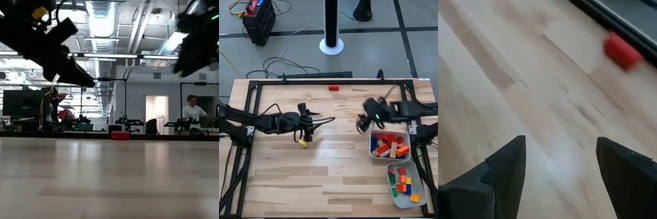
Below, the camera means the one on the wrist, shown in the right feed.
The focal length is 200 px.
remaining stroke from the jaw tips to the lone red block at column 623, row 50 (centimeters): 23.9
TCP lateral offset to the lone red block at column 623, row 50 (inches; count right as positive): 4.6
